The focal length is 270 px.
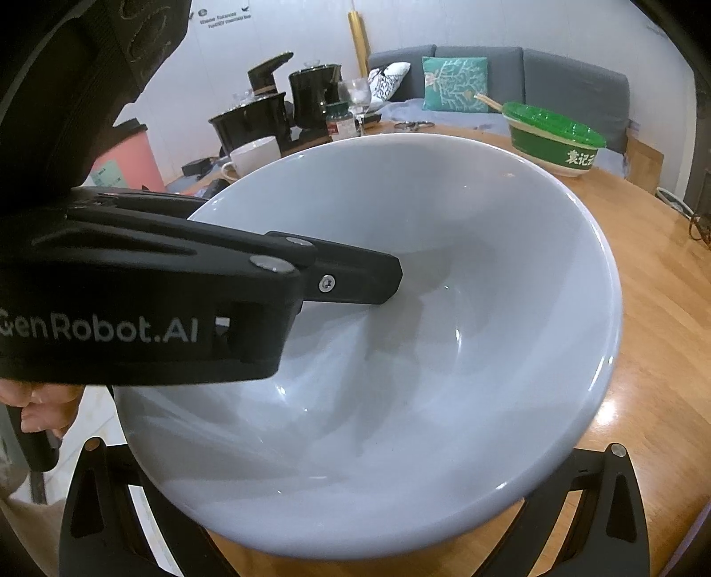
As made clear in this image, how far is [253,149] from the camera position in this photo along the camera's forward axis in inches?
13.29

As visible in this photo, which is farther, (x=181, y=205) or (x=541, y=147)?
(x=541, y=147)

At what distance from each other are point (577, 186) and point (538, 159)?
0.067 meters

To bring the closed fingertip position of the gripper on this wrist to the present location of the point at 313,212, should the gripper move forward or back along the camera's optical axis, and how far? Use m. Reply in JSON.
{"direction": "back", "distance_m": 0.026}

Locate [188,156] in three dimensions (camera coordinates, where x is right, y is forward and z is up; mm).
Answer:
(-974, 1220, 859)

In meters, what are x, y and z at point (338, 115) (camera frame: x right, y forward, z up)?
(-0.026, 0.381, 0.314)

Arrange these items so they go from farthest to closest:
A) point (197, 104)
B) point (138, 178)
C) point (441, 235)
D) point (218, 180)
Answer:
point (197, 104) > point (218, 180) > point (138, 178) > point (441, 235)

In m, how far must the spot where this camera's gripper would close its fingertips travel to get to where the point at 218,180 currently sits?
0.415

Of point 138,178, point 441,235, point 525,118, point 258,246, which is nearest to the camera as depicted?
point 258,246

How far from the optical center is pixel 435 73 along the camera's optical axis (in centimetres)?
110.1

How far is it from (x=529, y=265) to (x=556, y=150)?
335mm

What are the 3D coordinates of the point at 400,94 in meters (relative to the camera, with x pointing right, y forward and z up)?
(0.314, 1.467, 1.428)

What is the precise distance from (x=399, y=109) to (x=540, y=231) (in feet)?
4.992

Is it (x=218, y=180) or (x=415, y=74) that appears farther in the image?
(x=415, y=74)

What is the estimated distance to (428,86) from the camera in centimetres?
118.4

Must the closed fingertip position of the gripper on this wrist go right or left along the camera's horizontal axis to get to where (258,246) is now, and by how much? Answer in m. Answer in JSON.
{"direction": "left", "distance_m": 0.020}

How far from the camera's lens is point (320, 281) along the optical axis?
7.3cm

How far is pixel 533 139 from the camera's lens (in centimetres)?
26.5

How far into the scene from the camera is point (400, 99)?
148.9 centimetres

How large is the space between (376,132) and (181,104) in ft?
4.466

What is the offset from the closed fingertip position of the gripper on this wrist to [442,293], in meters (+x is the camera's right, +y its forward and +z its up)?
(0.032, -0.029, 0.040)

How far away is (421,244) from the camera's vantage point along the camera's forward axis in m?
0.100

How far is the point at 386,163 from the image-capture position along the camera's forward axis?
0.299 ft

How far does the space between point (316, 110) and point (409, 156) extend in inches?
21.50

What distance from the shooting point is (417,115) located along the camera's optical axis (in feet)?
3.858

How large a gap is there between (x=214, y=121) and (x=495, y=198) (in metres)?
0.518

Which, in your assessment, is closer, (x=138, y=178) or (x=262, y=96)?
(x=138, y=178)
